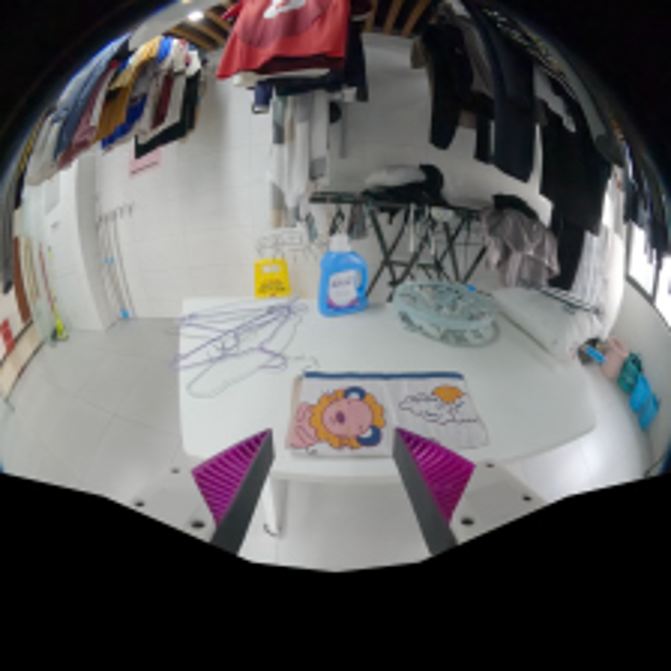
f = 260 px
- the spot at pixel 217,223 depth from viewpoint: 165 centimeters
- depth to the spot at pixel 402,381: 52 centimeters
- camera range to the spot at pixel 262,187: 153 centimeters
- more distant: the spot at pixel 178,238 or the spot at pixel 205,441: the spot at pixel 178,238
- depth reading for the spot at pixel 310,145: 92 centimeters
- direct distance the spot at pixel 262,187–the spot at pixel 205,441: 168 centimeters
